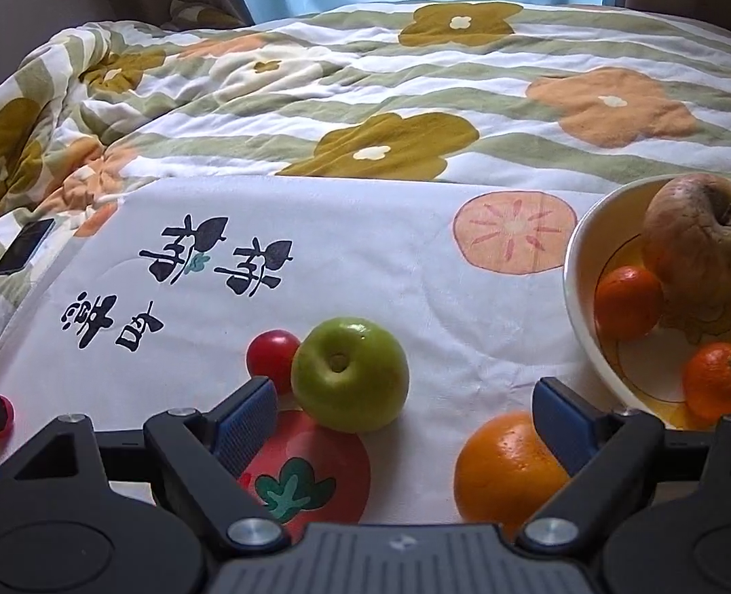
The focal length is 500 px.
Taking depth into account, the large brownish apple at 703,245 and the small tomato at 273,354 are 21.3 cm apart.
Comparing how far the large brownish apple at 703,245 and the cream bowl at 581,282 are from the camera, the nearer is the large brownish apple.
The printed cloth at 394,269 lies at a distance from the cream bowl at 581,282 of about 11.3 cm.
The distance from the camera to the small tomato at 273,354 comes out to 24.7 cm.
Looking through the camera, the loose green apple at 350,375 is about 20.7 cm away.
